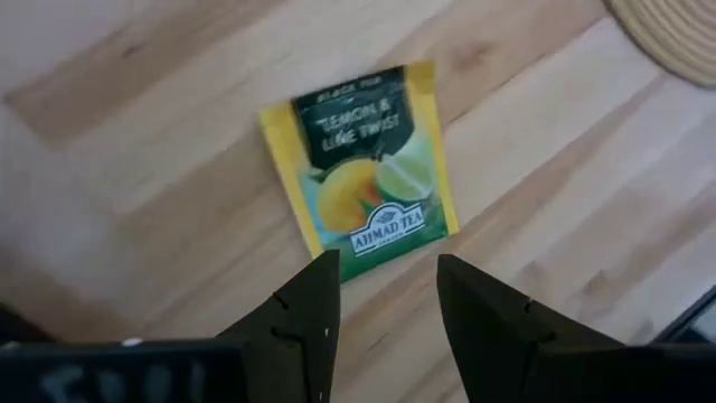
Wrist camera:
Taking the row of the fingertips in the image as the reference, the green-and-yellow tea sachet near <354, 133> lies above it.
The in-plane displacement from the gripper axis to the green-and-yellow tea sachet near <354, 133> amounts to 1.3 centimeters to the left and 3.4 centimeters up.
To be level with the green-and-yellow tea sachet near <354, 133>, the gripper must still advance 3.9 centimeters.
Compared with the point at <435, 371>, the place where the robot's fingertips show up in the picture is higher.
